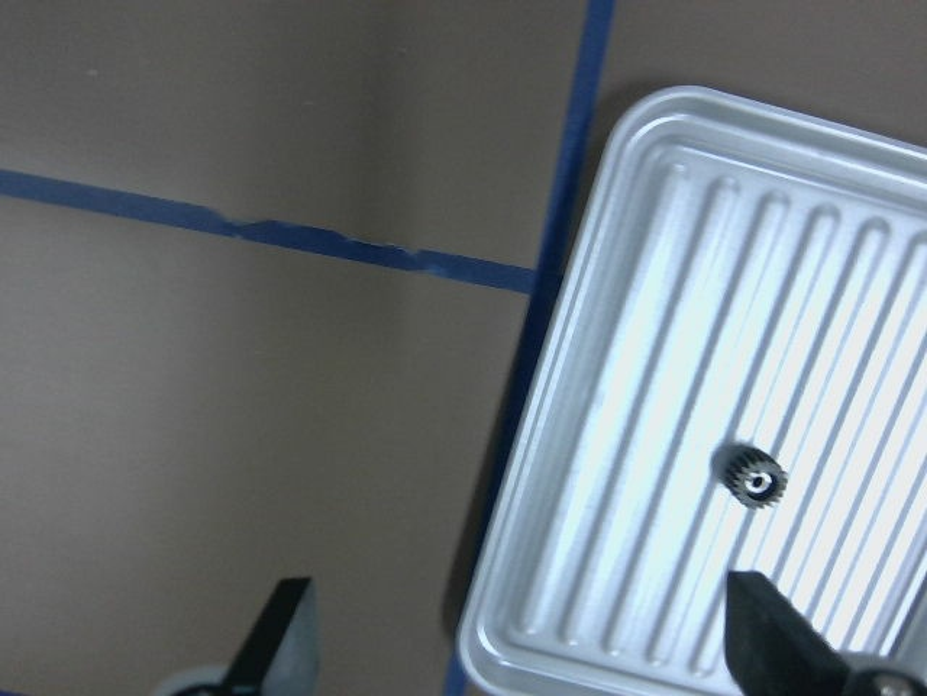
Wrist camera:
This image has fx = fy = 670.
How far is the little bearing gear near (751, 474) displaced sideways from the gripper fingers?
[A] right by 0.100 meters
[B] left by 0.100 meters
[A] right by 0.100 meters
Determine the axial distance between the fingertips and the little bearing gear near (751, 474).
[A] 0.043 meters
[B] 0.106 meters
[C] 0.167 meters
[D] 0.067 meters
[B] 0.106 meters
